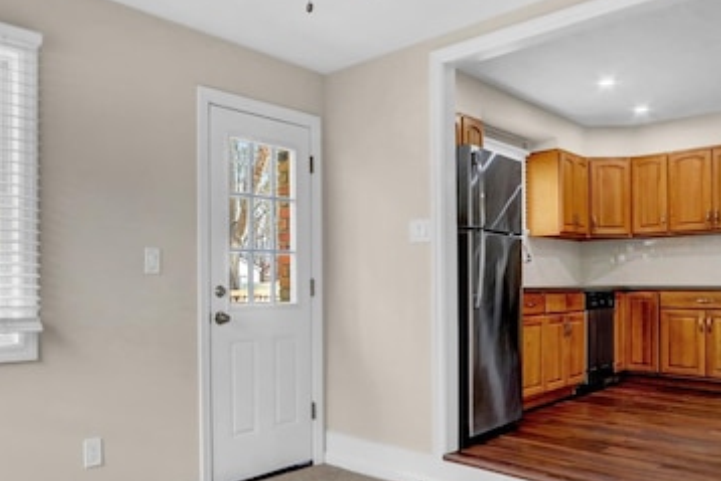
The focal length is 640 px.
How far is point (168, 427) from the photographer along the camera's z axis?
306cm

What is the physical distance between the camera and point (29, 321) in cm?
250

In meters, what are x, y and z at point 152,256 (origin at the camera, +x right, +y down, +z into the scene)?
(-1.03, 0.08, 3.03)

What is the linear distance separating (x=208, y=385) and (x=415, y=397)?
1.15 meters

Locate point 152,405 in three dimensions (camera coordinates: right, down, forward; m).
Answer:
(-1.03, 0.82, 3.00)

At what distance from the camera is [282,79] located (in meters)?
3.82

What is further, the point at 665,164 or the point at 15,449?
the point at 665,164

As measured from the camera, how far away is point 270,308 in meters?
3.64

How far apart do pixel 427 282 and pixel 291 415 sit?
1.13 m

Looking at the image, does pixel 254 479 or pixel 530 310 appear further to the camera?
pixel 530 310

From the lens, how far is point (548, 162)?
19.6 ft

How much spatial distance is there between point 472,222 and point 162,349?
6.26 feet

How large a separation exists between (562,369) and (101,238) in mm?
3837

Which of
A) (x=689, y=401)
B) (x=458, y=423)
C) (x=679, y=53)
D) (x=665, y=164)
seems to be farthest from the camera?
(x=665, y=164)

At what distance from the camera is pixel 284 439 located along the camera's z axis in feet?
12.0

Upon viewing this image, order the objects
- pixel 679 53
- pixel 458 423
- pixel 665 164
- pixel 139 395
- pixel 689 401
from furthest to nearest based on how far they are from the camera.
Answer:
pixel 665 164
pixel 689 401
pixel 679 53
pixel 458 423
pixel 139 395

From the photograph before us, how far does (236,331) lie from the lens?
11.3ft

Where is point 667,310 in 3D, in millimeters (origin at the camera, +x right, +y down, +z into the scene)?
(2754, 662, 6139)

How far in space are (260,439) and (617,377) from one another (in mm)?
4058

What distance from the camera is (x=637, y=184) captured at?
658 cm

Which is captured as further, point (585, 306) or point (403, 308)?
point (585, 306)

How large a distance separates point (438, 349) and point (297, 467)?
112cm

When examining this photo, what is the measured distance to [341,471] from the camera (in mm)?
3688
